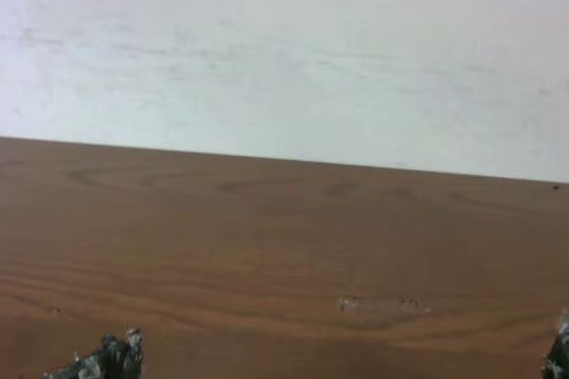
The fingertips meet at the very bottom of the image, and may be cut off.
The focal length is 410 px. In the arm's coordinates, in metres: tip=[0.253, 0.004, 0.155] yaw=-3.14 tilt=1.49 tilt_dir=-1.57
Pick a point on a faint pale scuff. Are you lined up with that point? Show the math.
Faint pale scuff: pixel (380, 303)
Going straight down, the gripper lands: below the picture
Error right in the picture ≈ 0.051 m
Error up in the picture ≈ 0.217 m
Picture right, in the arm's axes = (cos(yaw), sin(yaw)) = (cos(-3.14), sin(-3.14)) = (-1.000, -0.002)
Picture up, in the arm's axes = (-sin(yaw), cos(yaw)) = (0.002, -1.000)
Move = error right * picture right + error up * picture up = 0.051 * (-1.000, -0.002) + 0.217 * (0.002, -1.000) = (-0.051, -0.217) m
New position = tip + move = (0.253, 0.004) + (-0.051, -0.217) = (0.202, -0.213) m
Length of the move = sqrt((-0.051)^2 + (-0.217)^2) = 0.223 m
Lined up (within 0.02 m)? 0.223 >= 0.02, so no
